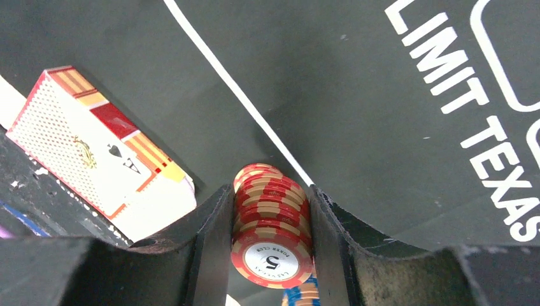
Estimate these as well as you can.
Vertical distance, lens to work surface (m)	0.17
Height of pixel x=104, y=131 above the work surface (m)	0.02
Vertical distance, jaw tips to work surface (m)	0.05
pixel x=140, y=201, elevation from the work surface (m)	0.02
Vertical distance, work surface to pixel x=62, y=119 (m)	0.02
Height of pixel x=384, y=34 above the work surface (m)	0.00
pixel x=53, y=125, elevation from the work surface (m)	0.02
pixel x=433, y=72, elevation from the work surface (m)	0.00
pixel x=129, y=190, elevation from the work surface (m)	0.02
